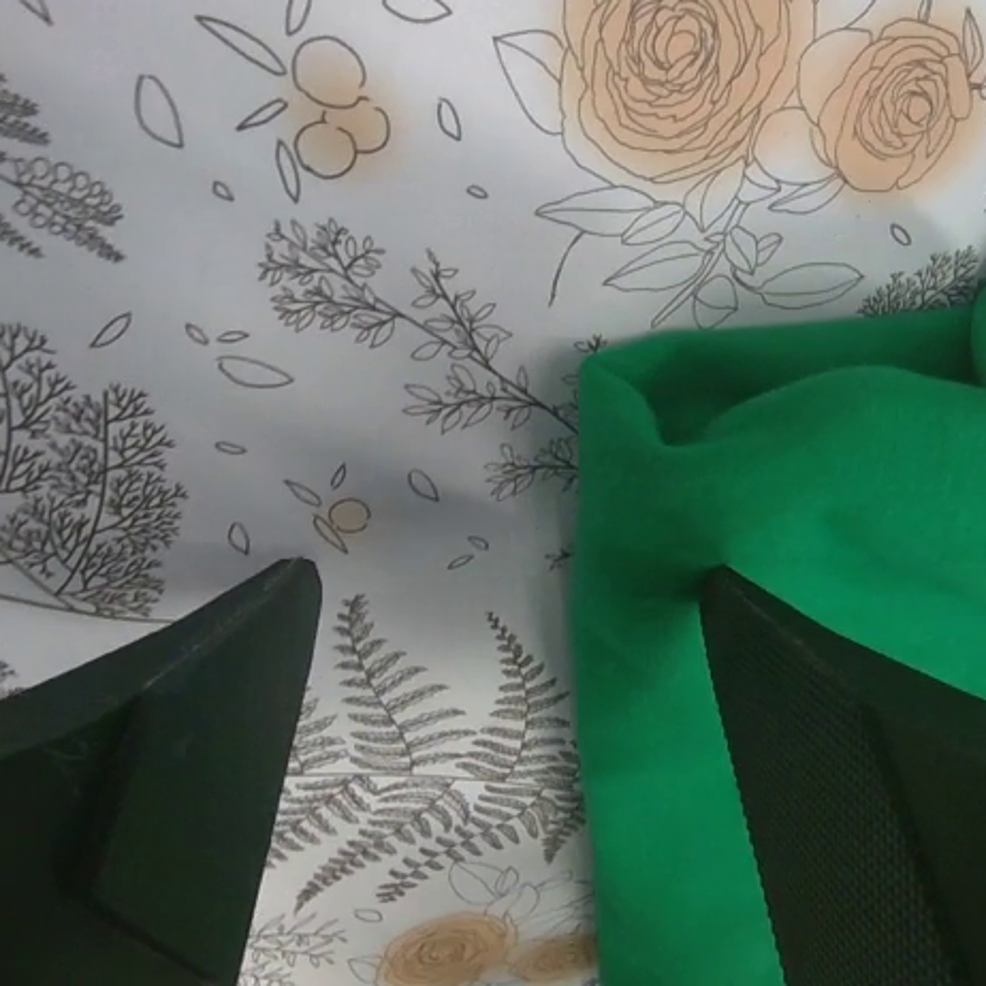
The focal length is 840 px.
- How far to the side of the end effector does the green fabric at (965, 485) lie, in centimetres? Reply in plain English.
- Measured sideways from the fingers, the position of the green fabric is 7.9cm to the right.
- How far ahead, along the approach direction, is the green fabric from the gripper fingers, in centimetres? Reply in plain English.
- The fingertips would draw even with the green fabric after a forward move of 0.9cm.
